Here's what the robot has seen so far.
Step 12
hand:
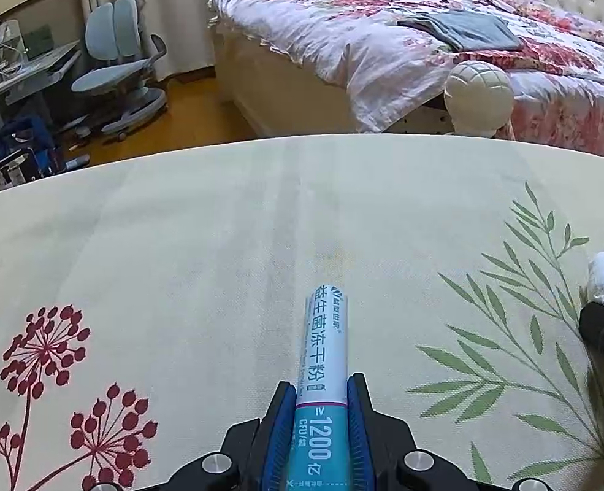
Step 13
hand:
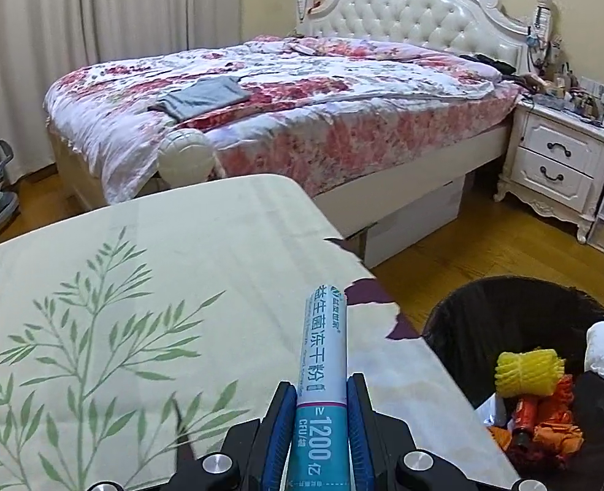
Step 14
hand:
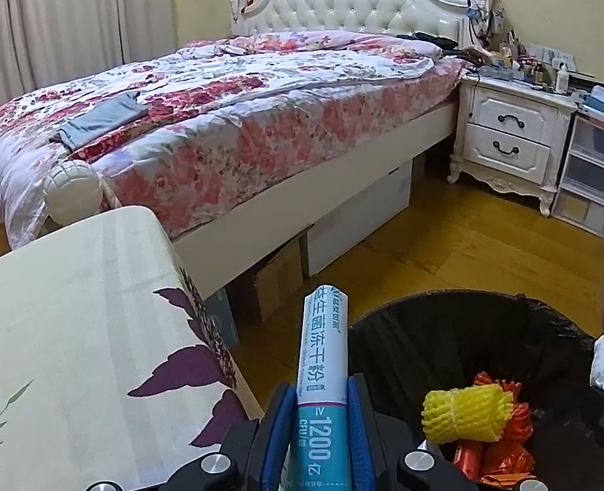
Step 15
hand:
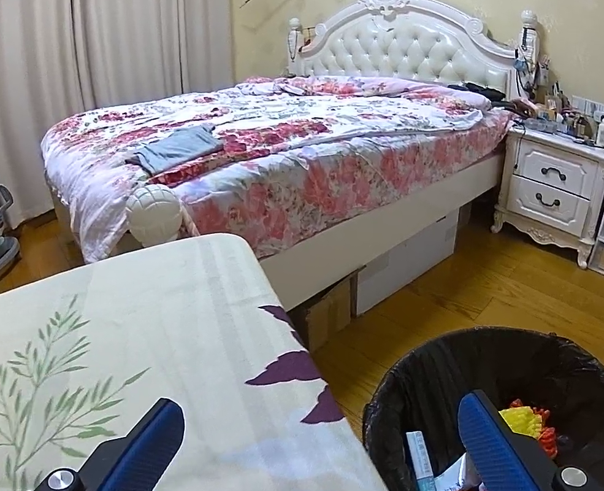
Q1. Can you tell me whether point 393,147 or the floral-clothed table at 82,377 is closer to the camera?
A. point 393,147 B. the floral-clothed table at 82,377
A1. B. the floral-clothed table at 82,377

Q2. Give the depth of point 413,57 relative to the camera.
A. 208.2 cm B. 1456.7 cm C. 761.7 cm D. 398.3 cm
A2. A. 208.2 cm

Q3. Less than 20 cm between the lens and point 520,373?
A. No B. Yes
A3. A. No

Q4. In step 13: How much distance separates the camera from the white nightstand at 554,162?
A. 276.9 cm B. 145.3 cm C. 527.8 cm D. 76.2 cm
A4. B. 145.3 cm

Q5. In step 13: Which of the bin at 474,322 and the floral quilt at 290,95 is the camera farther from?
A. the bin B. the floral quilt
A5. B. the floral quilt

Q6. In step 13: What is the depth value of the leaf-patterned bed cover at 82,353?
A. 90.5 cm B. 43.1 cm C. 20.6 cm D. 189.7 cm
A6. C. 20.6 cm

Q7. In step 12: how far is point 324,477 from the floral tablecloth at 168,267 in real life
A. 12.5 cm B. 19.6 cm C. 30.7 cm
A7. A. 12.5 cm

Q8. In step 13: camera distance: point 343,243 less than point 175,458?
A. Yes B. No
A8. B. No

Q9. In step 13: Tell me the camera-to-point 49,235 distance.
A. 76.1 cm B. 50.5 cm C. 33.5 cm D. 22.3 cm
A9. C. 33.5 cm

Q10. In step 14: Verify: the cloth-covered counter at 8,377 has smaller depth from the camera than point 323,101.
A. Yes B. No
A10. A. Yes

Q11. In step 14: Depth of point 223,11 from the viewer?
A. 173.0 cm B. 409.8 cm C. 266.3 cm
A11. C. 266.3 cm

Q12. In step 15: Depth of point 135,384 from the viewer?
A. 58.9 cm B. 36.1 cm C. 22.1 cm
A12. C. 22.1 cm

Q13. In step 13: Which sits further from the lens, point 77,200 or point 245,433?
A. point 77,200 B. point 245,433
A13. A. point 77,200

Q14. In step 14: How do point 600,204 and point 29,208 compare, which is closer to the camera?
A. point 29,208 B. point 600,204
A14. A. point 29,208

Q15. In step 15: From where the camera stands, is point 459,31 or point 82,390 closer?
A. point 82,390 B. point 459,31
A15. A. point 82,390

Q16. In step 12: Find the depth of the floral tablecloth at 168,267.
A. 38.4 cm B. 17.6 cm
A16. B. 17.6 cm

